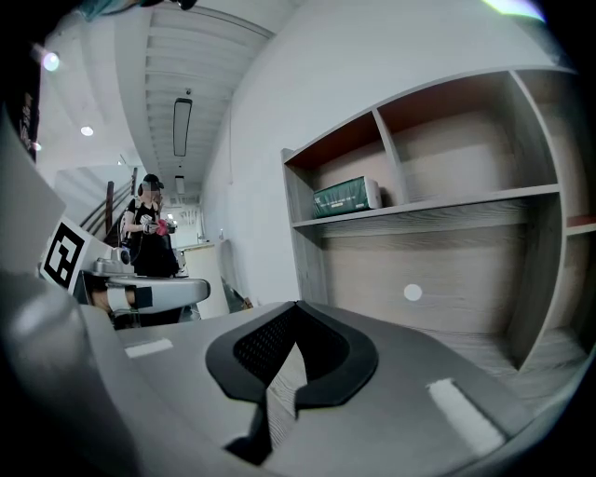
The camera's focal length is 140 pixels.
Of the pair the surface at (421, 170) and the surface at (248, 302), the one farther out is the surface at (248, 302).
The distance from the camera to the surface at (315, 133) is 470 mm.
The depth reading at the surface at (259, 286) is 1013 mm.
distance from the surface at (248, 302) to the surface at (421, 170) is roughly 1197 mm
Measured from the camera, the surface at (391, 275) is 341 mm away.
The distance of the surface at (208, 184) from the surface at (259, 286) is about 2428 mm.
